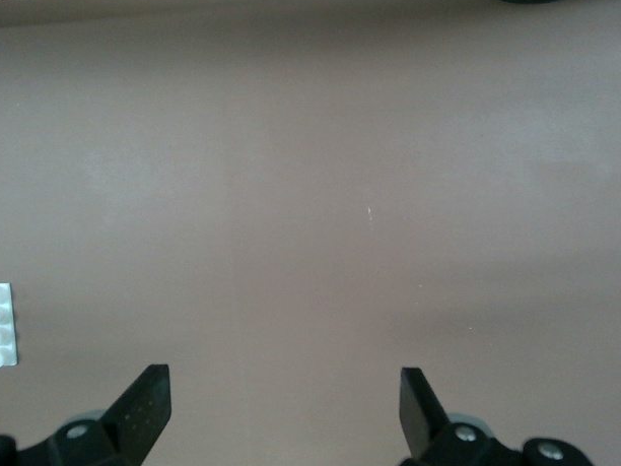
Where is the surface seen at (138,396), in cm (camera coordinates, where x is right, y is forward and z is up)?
(-5.5, 12.5, -5.2)

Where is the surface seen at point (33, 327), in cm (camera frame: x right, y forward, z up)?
(-42.9, 60.8, -14.6)

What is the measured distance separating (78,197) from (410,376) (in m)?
0.607

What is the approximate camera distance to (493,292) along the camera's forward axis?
1.938ft

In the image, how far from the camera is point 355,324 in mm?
598

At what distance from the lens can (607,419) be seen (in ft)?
1.959

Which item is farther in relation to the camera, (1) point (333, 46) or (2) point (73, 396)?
(2) point (73, 396)

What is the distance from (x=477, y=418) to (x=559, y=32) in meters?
0.593

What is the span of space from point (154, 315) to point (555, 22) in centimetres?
74.1

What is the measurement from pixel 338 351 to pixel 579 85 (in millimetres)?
536

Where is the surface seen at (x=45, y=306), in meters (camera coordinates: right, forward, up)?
(-0.410, 0.606, -0.113)

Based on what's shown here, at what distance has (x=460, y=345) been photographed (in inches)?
23.48

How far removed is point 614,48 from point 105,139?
76.7cm

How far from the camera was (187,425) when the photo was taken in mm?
613

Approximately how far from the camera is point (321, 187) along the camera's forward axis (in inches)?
23.09

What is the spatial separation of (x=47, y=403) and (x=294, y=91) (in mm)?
616

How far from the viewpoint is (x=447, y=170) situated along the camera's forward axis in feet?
1.907

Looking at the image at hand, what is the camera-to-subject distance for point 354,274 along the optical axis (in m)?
0.593

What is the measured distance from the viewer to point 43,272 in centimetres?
60.3

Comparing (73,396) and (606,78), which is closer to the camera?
(606,78)
